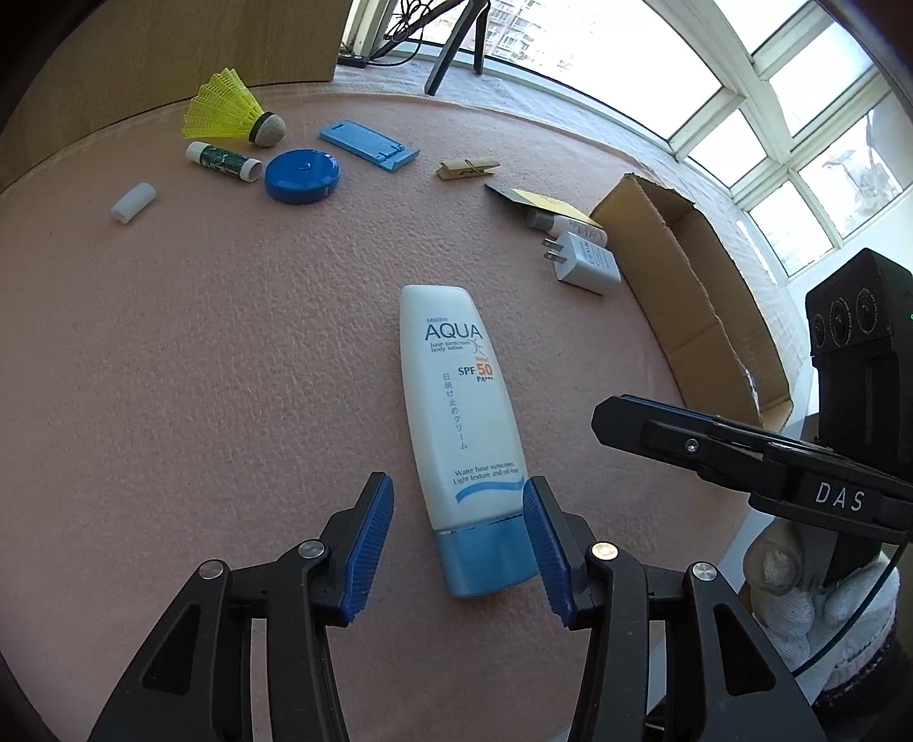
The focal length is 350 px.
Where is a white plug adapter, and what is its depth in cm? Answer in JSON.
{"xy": [588, 263], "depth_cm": 22.2}
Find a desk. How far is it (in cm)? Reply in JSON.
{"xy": [200, 371], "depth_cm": 12.7}
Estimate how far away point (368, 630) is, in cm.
11.8
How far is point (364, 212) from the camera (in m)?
0.193
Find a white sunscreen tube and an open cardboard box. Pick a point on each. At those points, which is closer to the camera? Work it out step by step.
White sunscreen tube: pixel (456, 422), depth ≈ 14.0 cm
Open cardboard box: pixel (702, 302), depth ≈ 21.1 cm
Compare the depths: 14.0 < 21.1
Closer: white sunscreen tube
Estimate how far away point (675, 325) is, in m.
0.240
